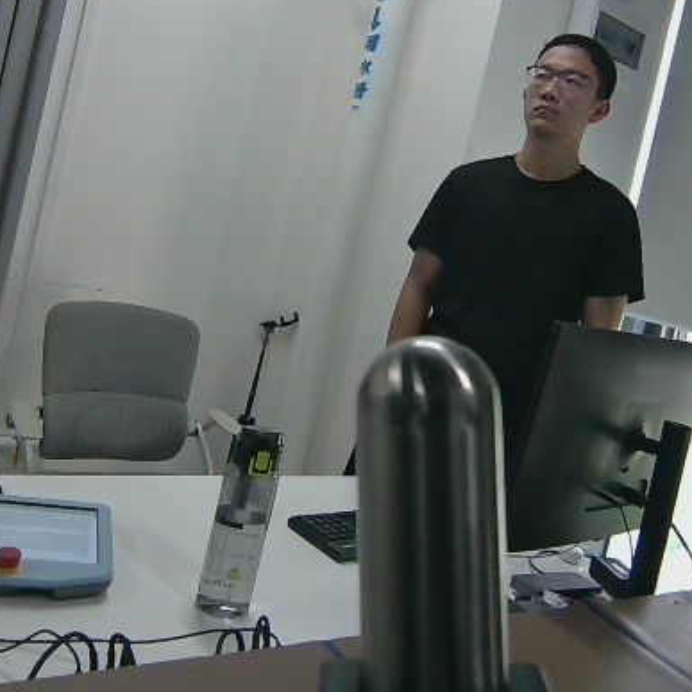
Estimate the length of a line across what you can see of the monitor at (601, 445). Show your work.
Actual size ≈ 32.0 cm
Opposite edges: (568, 543), (639, 334)
Size in pixels = √((639 − 568)² + (543 − 334)²) = 221 px
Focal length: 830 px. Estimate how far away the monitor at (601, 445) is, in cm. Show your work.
Depth = focal length × actual size / size in pixels = 830 × 32.0 / 221 = 120.2 cm
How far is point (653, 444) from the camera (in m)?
1.248
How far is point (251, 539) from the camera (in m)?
1.052
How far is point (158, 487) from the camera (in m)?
1.401
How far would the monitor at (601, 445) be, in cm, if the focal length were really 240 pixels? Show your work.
Depth = focal length × actual size / size in pixels = 240 × 32.0 / 221 = 34.8 cm
